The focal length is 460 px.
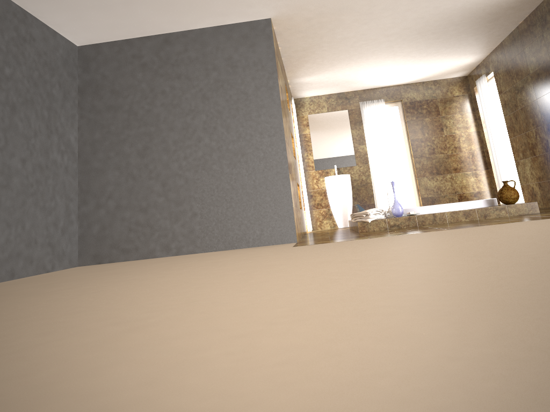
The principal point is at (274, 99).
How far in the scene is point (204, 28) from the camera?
17.8 ft

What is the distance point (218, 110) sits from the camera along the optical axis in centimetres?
516

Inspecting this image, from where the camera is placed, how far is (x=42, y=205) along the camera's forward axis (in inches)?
174

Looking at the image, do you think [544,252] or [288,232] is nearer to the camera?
[544,252]

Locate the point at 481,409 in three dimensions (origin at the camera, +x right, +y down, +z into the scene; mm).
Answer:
(229, 345, 515)

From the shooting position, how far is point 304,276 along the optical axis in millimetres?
1882

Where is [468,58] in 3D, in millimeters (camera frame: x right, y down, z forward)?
(3227, -680, 7758)

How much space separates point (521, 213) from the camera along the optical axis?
5151 millimetres

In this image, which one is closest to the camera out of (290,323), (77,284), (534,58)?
(290,323)

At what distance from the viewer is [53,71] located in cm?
493

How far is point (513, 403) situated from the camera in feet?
1.71

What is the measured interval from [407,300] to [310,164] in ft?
24.9

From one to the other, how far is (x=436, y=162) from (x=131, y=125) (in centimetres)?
568

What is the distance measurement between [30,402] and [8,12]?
14.2ft

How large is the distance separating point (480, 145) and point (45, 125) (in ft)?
23.6

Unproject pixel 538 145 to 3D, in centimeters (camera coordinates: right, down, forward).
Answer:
(361, 63, 635)

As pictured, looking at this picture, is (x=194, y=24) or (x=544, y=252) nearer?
(x=544, y=252)

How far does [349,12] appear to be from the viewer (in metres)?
5.46

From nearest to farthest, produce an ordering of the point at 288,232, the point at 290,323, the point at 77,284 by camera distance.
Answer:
1. the point at 290,323
2. the point at 77,284
3. the point at 288,232

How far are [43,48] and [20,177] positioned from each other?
1388mm

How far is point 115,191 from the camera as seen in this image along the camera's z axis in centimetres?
505

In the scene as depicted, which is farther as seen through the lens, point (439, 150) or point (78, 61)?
point (439, 150)

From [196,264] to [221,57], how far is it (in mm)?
2643
